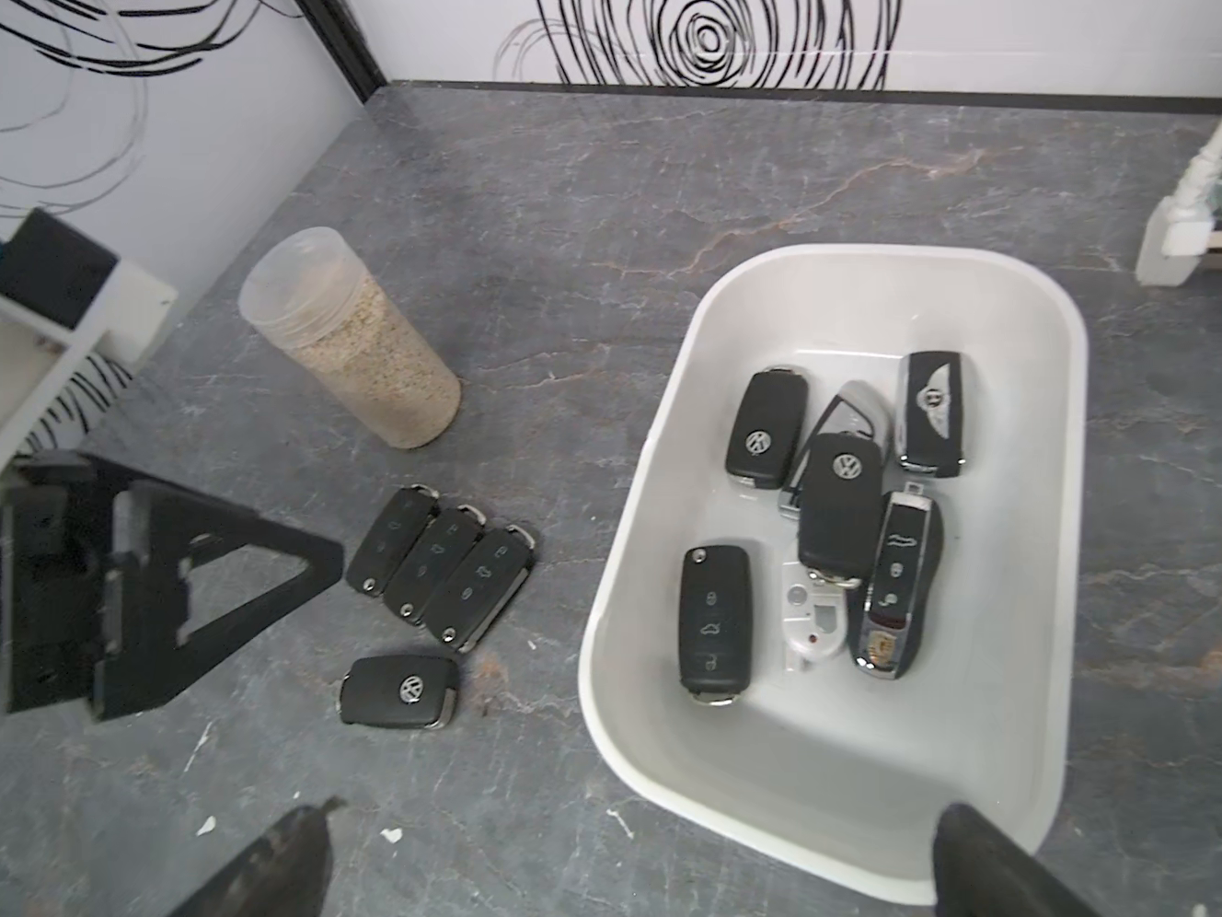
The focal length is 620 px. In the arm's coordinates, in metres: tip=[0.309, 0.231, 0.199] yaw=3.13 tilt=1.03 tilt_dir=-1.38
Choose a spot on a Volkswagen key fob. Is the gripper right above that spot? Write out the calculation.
Volkswagen key fob: at (451, 532)
Spot straight below the gripper: (760, 841)
Error right in the image ≈ -0.168 m
Error up in the image ≈ 0.145 m
Image right, in the arm's axes = (cos(yaw), sin(yaw)) = (cos(3.13), sin(3.13)) = (-1.000, 0.012)
Image up, in the arm's axes = (-sin(yaw), cos(yaw)) = (-0.012, -1.000)
Move = error right * image right + error up * image up = -0.168 * (-1.000, 0.012) + 0.145 * (-0.012, -1.000) = (0.166, -0.147) m
Goal = tip + move = (0.309, 0.231) + (0.166, -0.147) = (0.475, 0.084) m
Distance to move = sqrt(0.166^2 + (-0.147)^2) = 0.222 m
Lined up (within 0.02 m)? 0.222 >= 0.02, so no
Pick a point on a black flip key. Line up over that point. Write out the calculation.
Black flip key: at (469, 597)
Spot straight below the gripper: (760, 841)
Error right in the image ≈ -0.149 m
Error up in the image ≈ 0.106 m
Image right, in the arm's axes = (cos(yaw), sin(yaw)) = (cos(3.13), sin(3.13)) = (-1.000, 0.012)
Image up, in the arm's axes = (-sin(yaw), cos(yaw)) = (-0.012, -1.000)
Move = error right * image right + error up * image up = -0.149 * (-1.000, 0.012) + 0.106 * (-0.012, -1.000) = (0.148, -0.108) m
Goal = tip + move = (0.309, 0.231) + (0.148, -0.108) = (0.457, 0.123) m
Distance to move = sqrt(0.148^2 + (-0.108)^2) = 0.183 m
Lined up before moving (within 0.02 m)? 0.183 >= 0.02, so no
